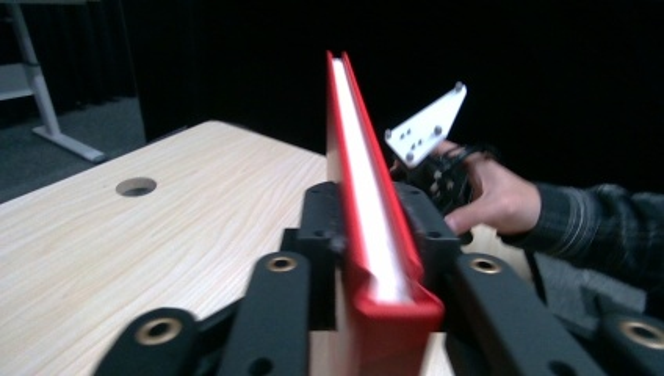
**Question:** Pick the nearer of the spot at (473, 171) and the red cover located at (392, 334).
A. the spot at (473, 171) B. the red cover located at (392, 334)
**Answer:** B

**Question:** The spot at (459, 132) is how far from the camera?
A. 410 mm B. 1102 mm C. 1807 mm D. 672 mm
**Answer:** B

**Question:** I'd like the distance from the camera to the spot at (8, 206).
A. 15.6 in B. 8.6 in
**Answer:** A

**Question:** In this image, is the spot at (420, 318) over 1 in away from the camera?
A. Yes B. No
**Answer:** A

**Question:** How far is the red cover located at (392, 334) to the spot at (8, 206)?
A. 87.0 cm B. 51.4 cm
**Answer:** B

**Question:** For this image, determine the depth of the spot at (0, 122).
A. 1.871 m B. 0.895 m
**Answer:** A

